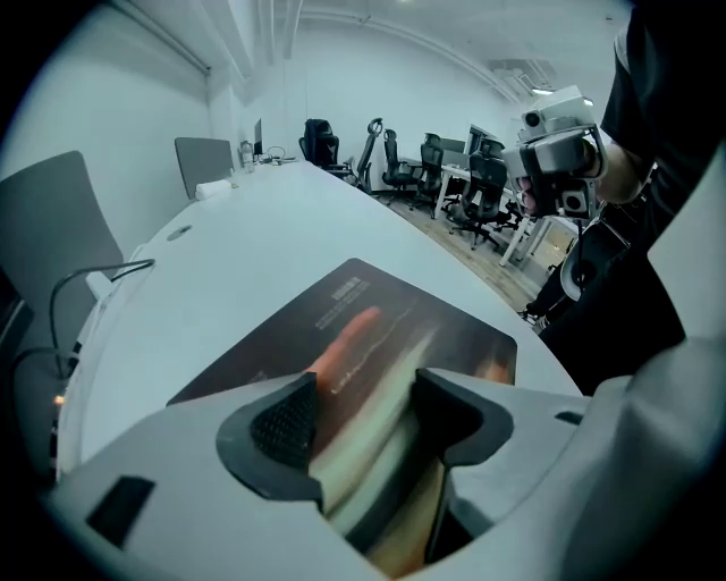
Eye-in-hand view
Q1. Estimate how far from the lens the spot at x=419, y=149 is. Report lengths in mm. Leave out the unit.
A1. 2518

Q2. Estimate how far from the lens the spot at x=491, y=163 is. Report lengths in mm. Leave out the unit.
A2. 1242

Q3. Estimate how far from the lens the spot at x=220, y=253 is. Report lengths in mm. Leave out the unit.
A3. 210

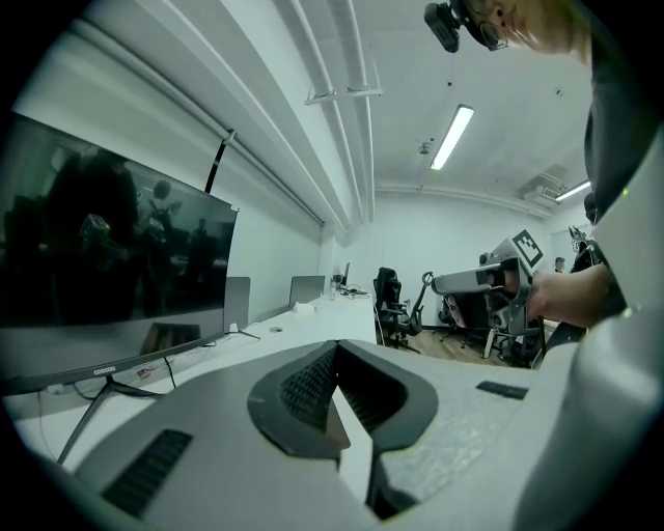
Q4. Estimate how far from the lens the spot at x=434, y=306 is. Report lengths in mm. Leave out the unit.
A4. 2716

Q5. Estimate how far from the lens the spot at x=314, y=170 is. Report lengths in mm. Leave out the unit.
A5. 1374

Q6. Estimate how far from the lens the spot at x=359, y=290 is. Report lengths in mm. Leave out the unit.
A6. 2460

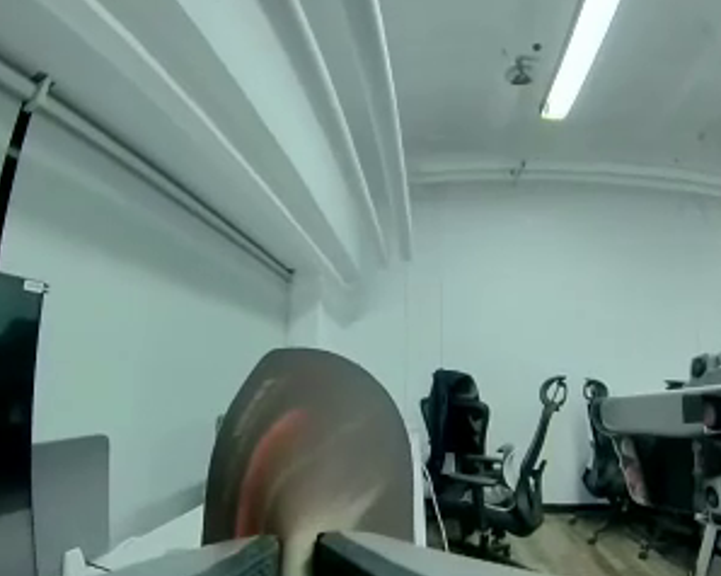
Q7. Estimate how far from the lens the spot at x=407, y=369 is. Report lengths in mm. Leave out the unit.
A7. 2943

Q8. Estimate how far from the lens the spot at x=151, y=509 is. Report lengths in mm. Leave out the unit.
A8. 925

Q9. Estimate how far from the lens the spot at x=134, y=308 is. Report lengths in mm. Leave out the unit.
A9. 978

